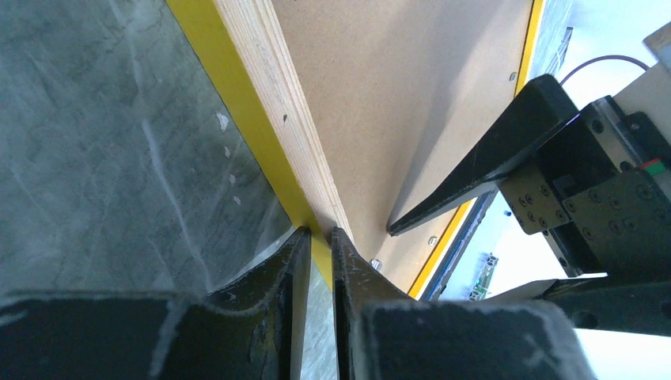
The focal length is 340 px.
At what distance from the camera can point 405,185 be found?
23.3 cm

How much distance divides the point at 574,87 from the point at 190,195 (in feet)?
2.993

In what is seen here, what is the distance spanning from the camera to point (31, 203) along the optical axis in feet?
0.246

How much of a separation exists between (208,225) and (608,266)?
0.586 feet

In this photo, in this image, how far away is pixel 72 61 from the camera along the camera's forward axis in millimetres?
72

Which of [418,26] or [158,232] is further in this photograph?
[418,26]

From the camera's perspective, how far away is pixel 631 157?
0.132 m

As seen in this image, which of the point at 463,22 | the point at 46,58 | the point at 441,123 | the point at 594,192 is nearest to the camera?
the point at 46,58

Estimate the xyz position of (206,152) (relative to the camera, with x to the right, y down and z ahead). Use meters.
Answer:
(-0.040, -0.012, 0.106)

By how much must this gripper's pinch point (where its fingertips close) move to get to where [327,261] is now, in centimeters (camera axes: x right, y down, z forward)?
(0.3, 1.8, 2.5)

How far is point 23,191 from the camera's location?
0.073 metres

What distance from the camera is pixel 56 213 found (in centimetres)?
8.0

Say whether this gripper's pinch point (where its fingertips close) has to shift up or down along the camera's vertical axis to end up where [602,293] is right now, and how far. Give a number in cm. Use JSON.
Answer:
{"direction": "down", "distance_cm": 2.4}

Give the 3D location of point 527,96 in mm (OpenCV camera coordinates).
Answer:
(82, -40, 144)

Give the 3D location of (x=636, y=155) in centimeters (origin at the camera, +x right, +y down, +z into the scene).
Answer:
(11.8, -1.4, 13.2)

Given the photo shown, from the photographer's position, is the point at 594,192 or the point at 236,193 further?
the point at 594,192

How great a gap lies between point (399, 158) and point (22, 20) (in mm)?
178

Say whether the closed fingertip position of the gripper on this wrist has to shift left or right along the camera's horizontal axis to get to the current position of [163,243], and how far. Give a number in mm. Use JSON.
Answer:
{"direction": "left", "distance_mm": 47}

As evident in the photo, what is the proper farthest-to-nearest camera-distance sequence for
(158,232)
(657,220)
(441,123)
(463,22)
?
(441,123) → (463,22) → (657,220) → (158,232)

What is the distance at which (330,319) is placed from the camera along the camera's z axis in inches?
8.94

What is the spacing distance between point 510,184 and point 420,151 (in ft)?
0.196

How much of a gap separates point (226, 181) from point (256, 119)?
0.081 ft

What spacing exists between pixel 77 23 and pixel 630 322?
20.1 cm

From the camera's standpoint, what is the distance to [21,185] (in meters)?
0.073

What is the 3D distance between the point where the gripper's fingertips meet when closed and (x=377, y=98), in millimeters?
72

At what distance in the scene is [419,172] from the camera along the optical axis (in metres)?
0.246

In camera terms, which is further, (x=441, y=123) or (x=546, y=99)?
(x=441, y=123)
